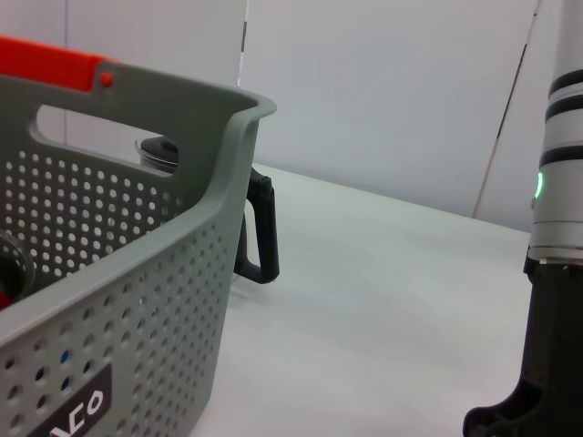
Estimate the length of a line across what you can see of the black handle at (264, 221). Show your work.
True size: about 8.7 cm
Opposite edges: (254, 281), (271, 183)
Size in pixels = sqrt((271 - 254)^2 + (281 - 183)^2) = 99 px
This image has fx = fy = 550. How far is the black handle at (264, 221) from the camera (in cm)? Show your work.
Distance from the camera = focal length * true size / size in pixels = 550 * 8.7 / 99 = 48.3 cm
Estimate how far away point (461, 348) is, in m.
0.469
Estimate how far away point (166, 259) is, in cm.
22.1
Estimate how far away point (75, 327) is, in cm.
17.5
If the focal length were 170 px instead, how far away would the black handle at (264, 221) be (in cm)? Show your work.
Distance from the camera = focal length * true size / size in pixels = 170 * 8.7 / 99 = 14.9 cm
